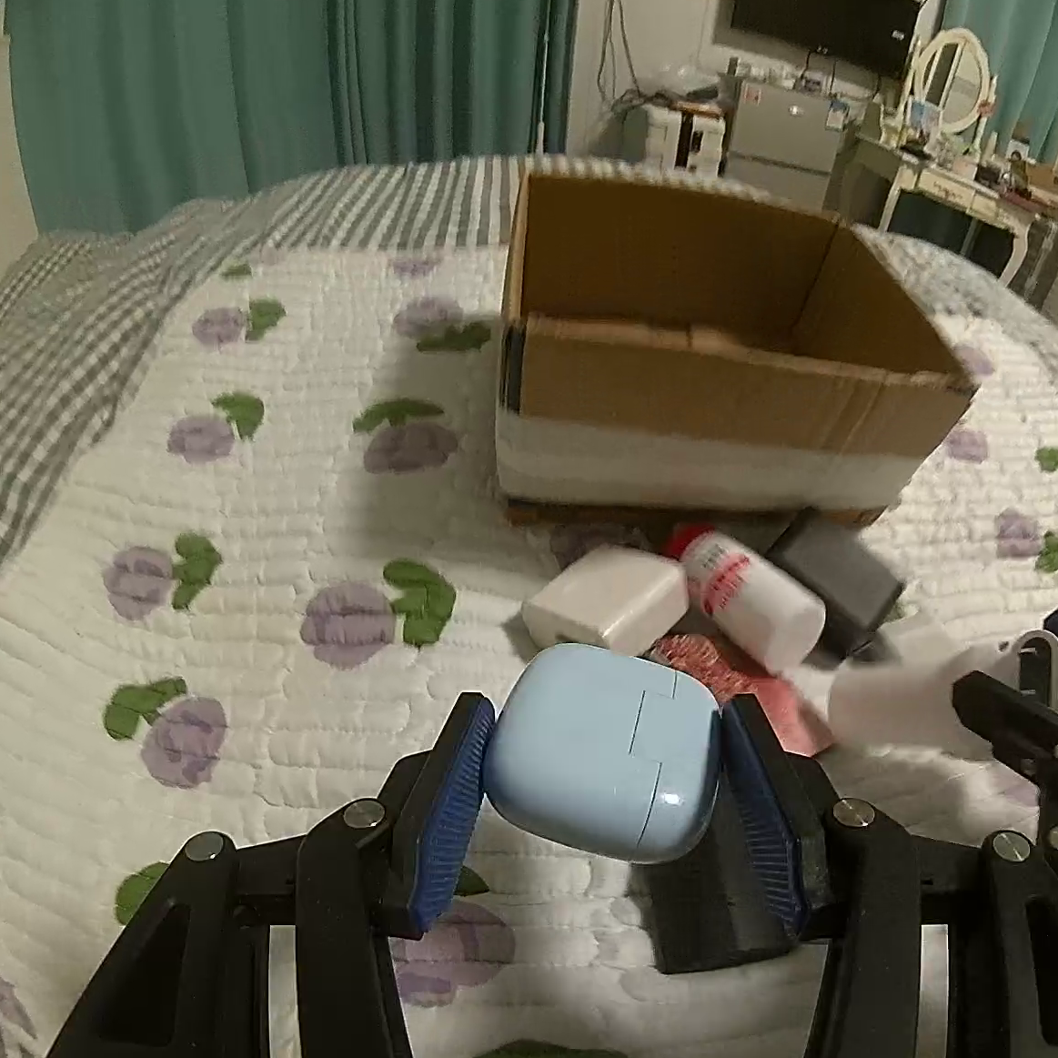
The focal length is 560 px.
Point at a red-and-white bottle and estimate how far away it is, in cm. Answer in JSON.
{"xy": [771, 618], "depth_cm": 21.1}
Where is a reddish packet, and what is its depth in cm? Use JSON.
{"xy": [706, 659], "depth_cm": 21.6}
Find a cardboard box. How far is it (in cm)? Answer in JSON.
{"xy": [761, 376], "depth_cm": 19.5}
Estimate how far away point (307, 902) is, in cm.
5.3
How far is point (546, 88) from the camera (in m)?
1.560
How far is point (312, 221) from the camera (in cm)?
39.8
